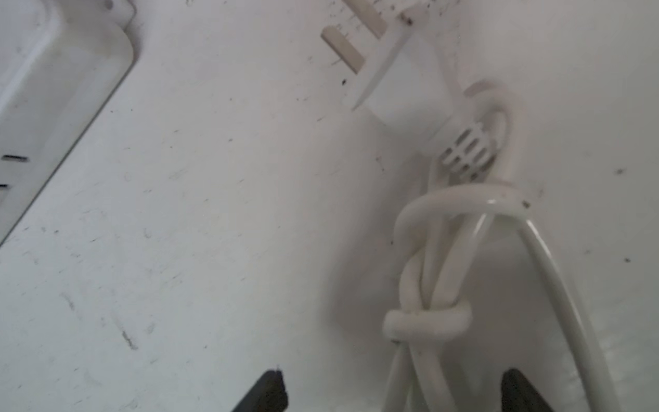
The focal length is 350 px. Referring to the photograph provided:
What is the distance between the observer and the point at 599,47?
0.285 ft

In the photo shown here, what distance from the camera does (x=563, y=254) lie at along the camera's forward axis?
0.301 feet

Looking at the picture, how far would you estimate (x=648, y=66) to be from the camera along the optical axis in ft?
0.27

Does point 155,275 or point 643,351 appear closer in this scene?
point 643,351

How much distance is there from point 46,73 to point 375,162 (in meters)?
0.12

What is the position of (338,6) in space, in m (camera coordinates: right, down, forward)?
(0.004, -0.064, 0.117)

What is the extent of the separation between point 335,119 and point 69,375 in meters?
0.14

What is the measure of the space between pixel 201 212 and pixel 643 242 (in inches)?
5.59

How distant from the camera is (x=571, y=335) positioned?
9.1 centimetres

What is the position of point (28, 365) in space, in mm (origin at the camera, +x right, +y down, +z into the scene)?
(-116, 59, 167)

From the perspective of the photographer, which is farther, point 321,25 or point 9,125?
point 9,125

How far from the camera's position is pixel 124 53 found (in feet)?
0.48

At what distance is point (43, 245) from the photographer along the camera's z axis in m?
0.17

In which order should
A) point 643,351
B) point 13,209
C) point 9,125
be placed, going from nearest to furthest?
1. point 643,351
2. point 9,125
3. point 13,209

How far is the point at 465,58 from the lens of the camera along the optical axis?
0.10 m

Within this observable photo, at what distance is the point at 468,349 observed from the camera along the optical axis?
10.3 cm

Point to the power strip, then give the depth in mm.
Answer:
[3, 59], 135 mm

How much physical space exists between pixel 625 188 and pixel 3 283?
0.23 meters
